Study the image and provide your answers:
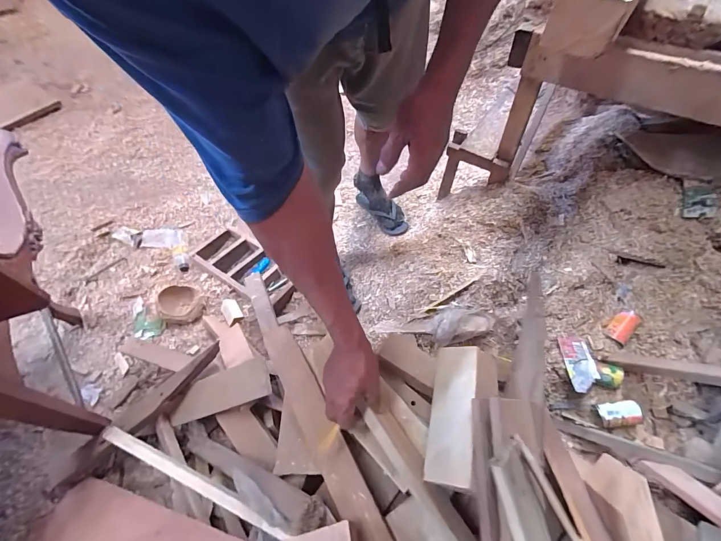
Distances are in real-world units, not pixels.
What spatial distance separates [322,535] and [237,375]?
0.342 meters

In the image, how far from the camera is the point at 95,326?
1055 mm

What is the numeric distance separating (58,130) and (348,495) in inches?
72.04

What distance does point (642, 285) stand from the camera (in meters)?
0.899

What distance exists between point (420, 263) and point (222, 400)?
0.595 metres

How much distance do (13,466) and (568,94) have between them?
2432mm

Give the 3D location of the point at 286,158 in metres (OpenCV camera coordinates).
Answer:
(-0.075, -0.112, 0.336)

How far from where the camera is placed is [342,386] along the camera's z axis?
479 millimetres

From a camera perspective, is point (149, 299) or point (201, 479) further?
point (149, 299)

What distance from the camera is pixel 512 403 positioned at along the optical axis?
589mm

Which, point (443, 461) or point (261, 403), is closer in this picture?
point (443, 461)

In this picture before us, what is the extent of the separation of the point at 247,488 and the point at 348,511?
171mm

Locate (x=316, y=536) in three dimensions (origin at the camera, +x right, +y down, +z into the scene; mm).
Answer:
(-64, 392, 492)

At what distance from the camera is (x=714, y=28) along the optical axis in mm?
614

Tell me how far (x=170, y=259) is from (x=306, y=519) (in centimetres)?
100.0

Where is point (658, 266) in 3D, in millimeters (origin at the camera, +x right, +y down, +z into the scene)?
(792, -11, 890)

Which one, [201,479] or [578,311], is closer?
[201,479]

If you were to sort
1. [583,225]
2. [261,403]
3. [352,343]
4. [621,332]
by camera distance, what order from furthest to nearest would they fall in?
[583,225] > [621,332] > [261,403] > [352,343]

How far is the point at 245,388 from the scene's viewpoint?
67.9 cm

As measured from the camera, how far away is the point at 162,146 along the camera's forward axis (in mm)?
1499

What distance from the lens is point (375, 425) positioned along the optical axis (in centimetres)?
53.8

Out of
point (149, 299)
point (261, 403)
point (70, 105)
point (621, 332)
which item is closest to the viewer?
point (261, 403)

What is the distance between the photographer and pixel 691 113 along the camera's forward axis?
0.673m
